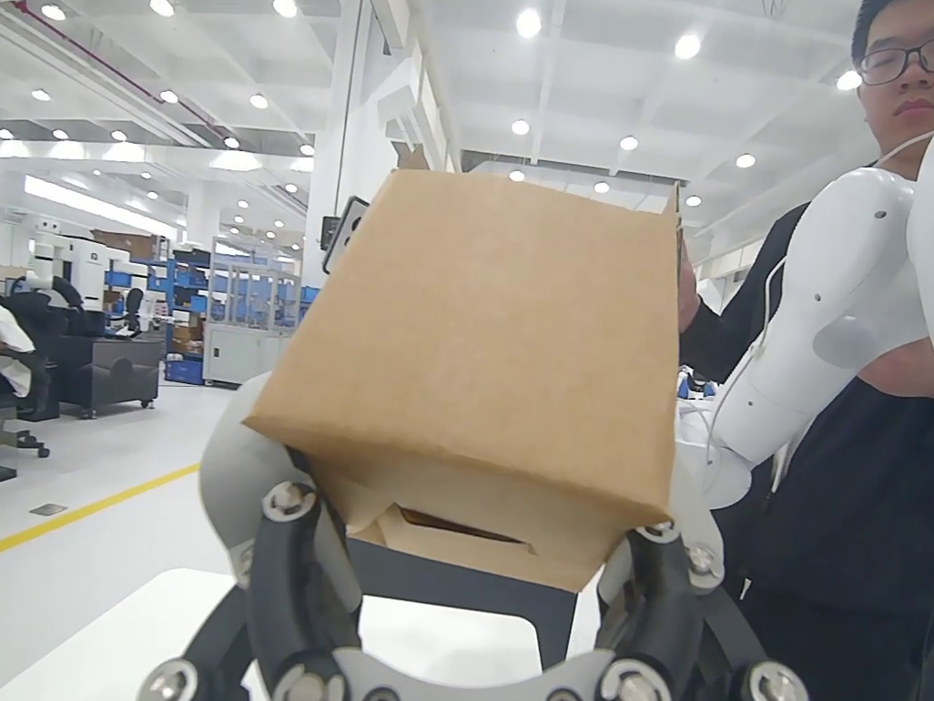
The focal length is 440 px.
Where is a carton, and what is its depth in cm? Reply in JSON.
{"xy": [474, 388], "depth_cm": 9.2}
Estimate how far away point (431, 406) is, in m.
0.090
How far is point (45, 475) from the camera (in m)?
2.421
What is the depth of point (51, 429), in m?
3.263
